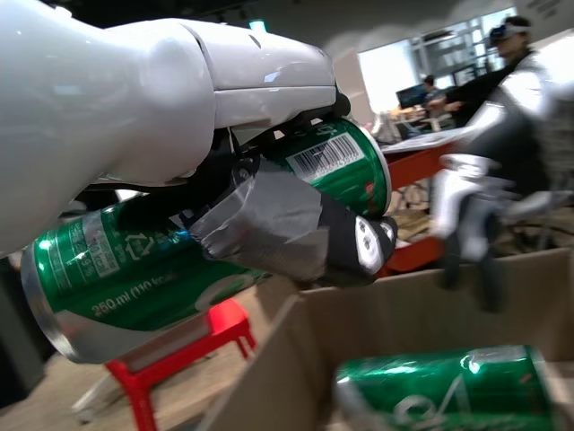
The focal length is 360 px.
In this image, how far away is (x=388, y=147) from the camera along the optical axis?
4.877 ft

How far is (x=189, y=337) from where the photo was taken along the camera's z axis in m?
0.997
